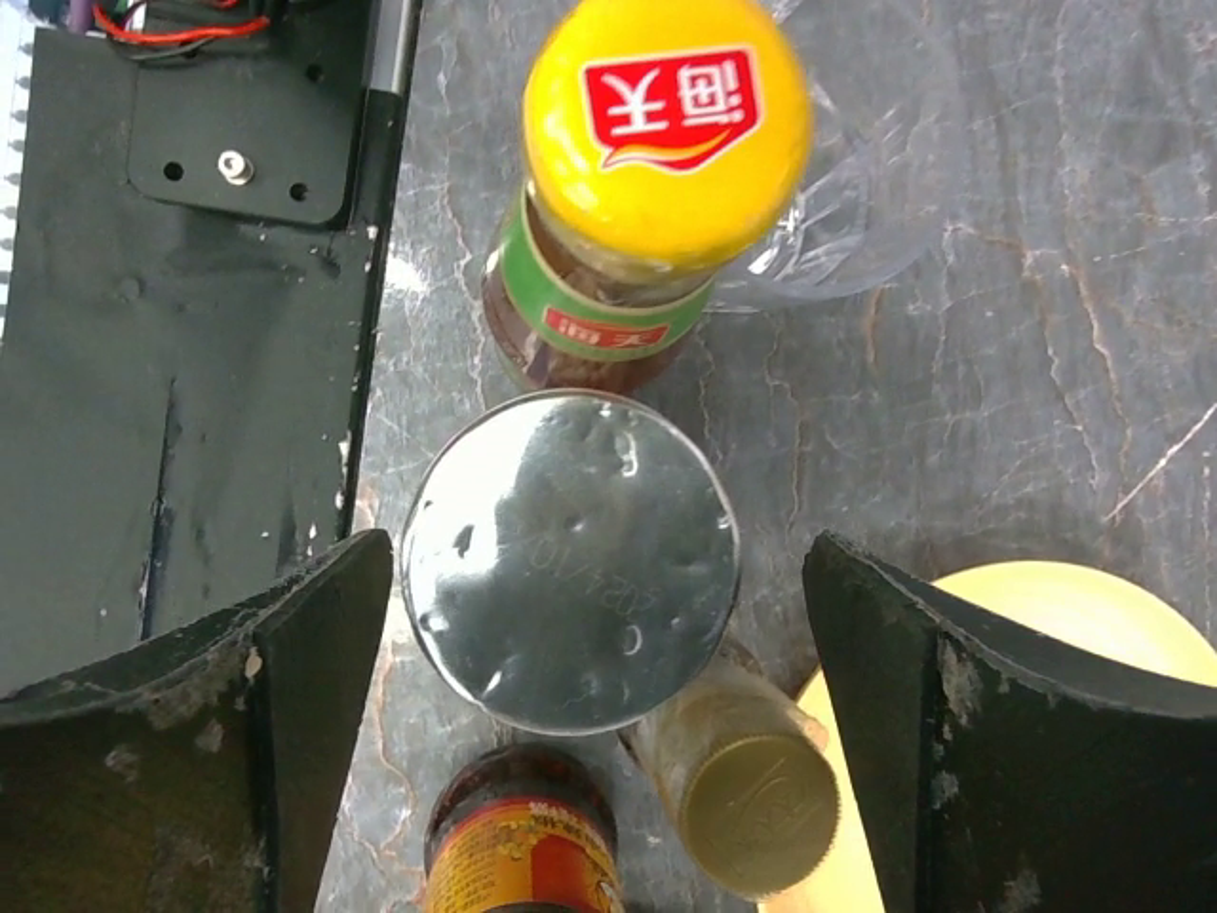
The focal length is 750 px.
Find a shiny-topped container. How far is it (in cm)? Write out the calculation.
Location: (573, 546)
Opposite edges: (427, 655), (711, 466)
Size in pixels = √((711 - 427)² + (655 - 466)²) = 341 px
Physical size ≈ 5.5 cm
Depth = focal length × physical size / size in pixels = 750 × 5.5 / 341 = 12.1 cm
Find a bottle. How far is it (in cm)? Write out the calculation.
Location: (742, 775)
Opposite edges: (680, 836), (810, 719)
Size in pixels = √((810 - 680)² + (836 - 719)²) = 175 px
Physical size ≈ 3.2 cm
Depth = focal length × physical size / size in pixels = 750 × 3.2 / 175 = 13.7 cm
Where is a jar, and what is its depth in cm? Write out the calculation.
Location: (666, 109)
Opposite edges: (527, 169), (772, 223)
Size in pixels = √((772 - 527)² + (223 - 169)²) = 251 px
Physical size ≈ 2.9 cm
Depth = focal length × physical size / size in pixels = 750 × 2.9 / 251 = 8.7 cm
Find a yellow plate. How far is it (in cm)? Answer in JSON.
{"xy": [1084, 607], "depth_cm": 27.7}
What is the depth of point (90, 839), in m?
0.06
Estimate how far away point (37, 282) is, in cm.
24.4
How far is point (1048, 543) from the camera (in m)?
0.29
